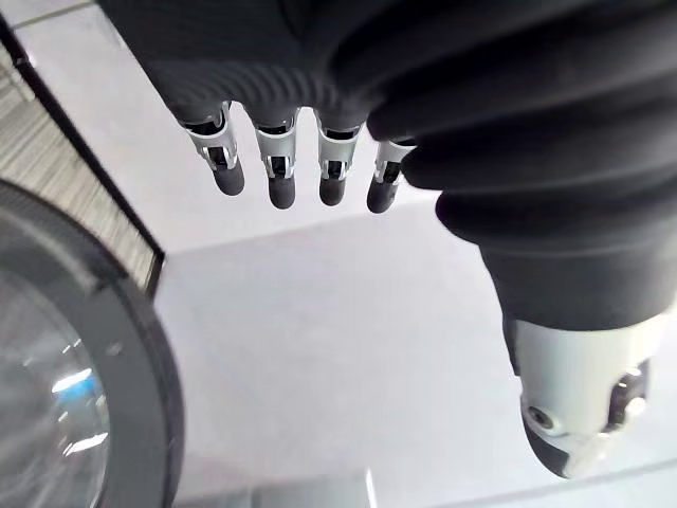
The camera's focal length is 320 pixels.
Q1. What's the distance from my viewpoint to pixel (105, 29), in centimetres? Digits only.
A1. 94.4

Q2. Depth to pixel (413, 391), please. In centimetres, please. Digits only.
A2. 93.9

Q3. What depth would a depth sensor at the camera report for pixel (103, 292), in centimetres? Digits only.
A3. 23.0

